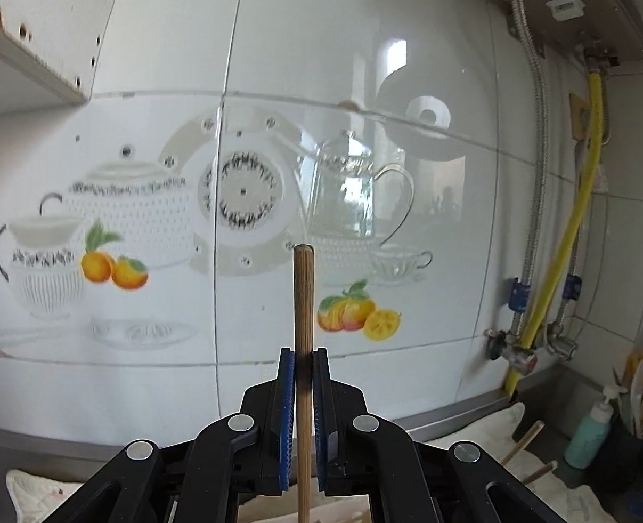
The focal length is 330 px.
Question: So how far away from us is point x=535, y=340 in this picture?
(A) 91 cm
(B) 353 cm
(C) 46 cm
(D) 179 cm
Answer: (C) 46 cm

Question: point x=171, y=146 further than 40 cm from cam
(A) No
(B) Yes
Answer: (A) No

Question: Answer this for the image: point x=495, y=259 closer to the camera than point x=431, y=43?
(A) No
(B) Yes
Answer: (A) No

Question: How far off is point x=388, y=388 from whoever took this picture?
(A) 25 cm
(B) 56 cm
(C) 38 cm
Answer: (C) 38 cm

Question: What is the distance between the camera and point x=434, y=276?
(A) 36 cm
(B) 71 cm
Answer: (A) 36 cm

Question: How far into the scene is point x=201, y=91, counting from the camera?
(A) 24 cm
(B) 40 cm
(C) 15 cm
Answer: (A) 24 cm

Question: Give an estimate of the distance between point x=171, y=146 and point x=201, y=91.
(A) 11 cm
(B) 6 cm
Answer: (B) 6 cm

